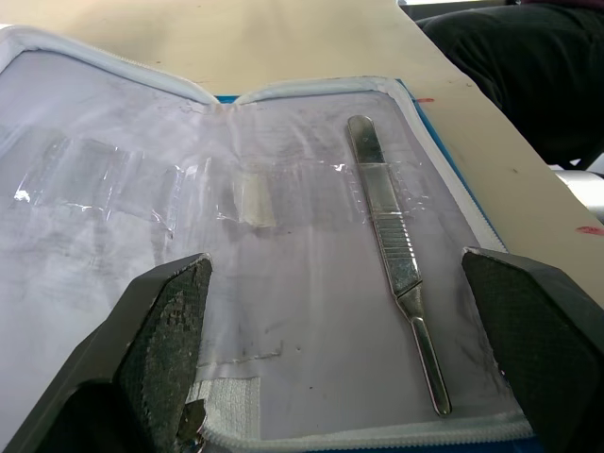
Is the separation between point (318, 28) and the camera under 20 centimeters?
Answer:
No
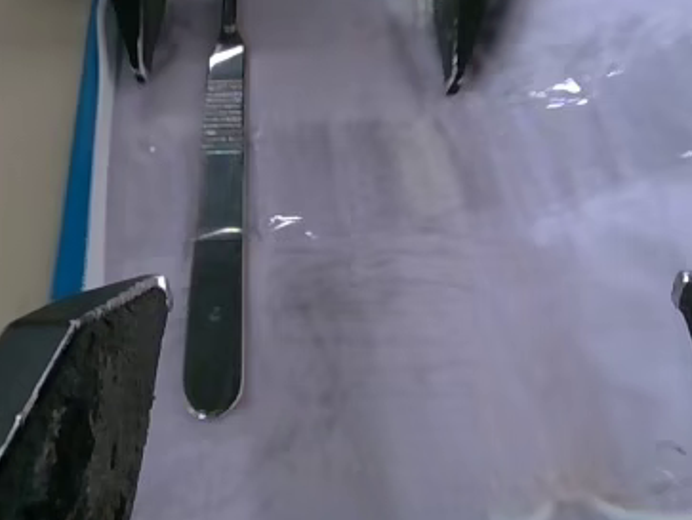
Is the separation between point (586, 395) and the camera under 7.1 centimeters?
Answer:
No
